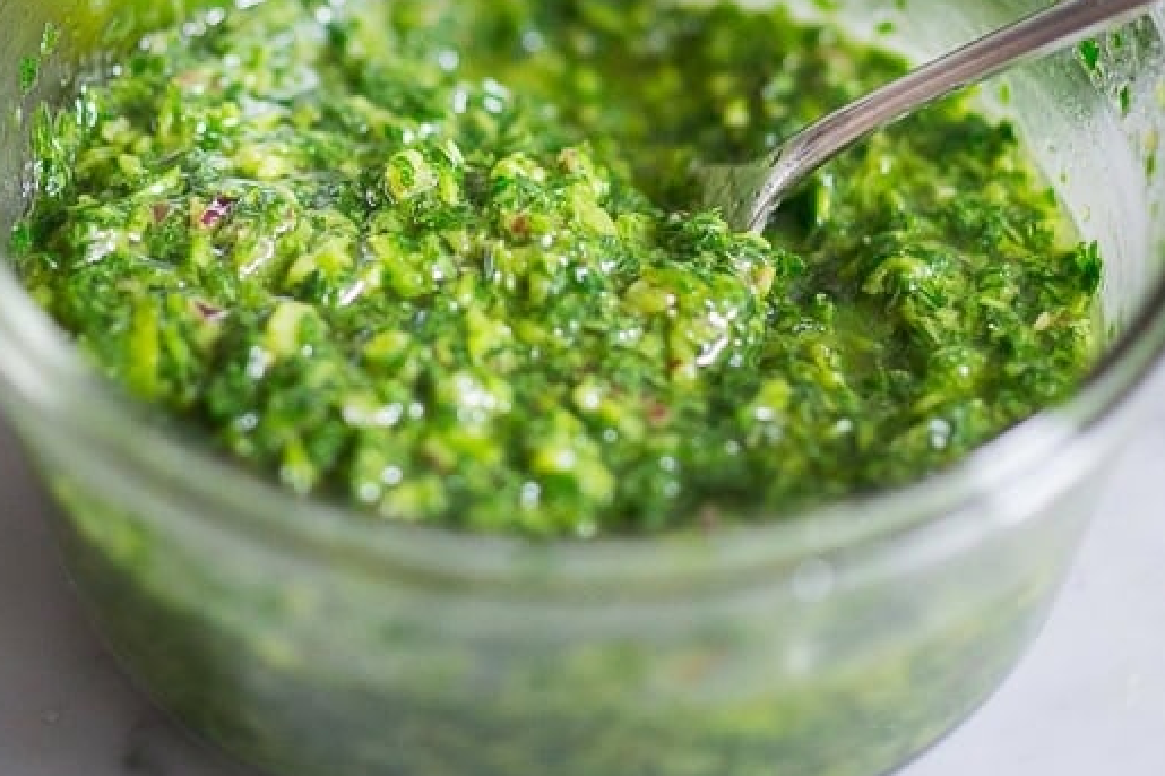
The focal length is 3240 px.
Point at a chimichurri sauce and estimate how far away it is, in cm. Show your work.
Position in the image: (548, 245)
Edge pixels: (32, 191), (1091, 308)
Span in pixels = √((1091 − 32)² + (308 − 191)²) = 1065 px
Real span ≈ 11.9 cm
Depth = focal length × real span / span in pixels = 3240 × 11.9 / 1065 = 36.2 cm
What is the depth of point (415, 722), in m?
0.32
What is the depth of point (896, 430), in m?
0.35
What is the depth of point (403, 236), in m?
0.36
